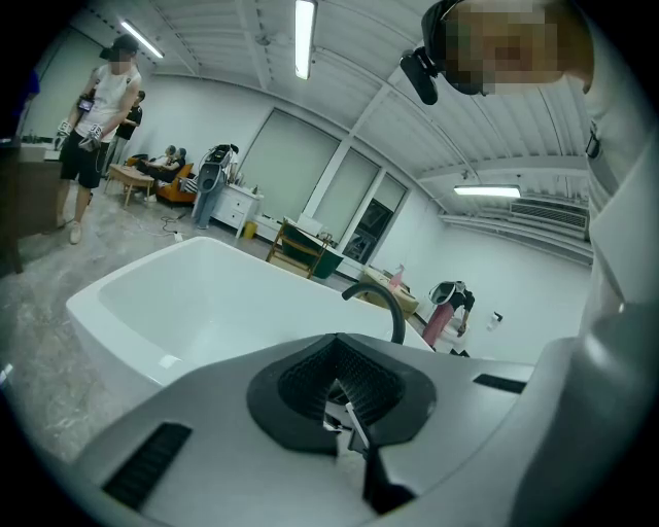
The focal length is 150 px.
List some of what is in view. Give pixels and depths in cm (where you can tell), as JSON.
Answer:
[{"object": "tub", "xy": [207, 300], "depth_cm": 72.1}, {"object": "person", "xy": [98, 135]}]

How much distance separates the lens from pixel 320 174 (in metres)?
2.794

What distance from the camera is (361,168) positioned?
2.863 meters

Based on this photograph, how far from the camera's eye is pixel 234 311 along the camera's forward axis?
0.786 meters

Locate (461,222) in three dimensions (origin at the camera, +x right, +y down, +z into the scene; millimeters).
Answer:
(2910, -877, 2832)

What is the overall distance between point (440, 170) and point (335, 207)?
210.7cm

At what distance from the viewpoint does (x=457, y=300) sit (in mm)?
1802

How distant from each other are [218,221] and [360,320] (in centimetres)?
296.3

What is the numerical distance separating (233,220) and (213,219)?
1.991 feet

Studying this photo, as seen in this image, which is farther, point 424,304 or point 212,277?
point 424,304

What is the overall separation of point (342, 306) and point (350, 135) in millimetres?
3138

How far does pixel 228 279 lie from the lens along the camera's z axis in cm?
75.9

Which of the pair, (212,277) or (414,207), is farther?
(414,207)

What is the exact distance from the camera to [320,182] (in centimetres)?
276.8

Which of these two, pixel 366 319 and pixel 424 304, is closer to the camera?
pixel 366 319

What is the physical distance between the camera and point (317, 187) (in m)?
2.787

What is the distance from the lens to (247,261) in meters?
0.778

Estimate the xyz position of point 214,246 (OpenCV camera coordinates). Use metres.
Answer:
(-0.622, -0.082, 0.711)
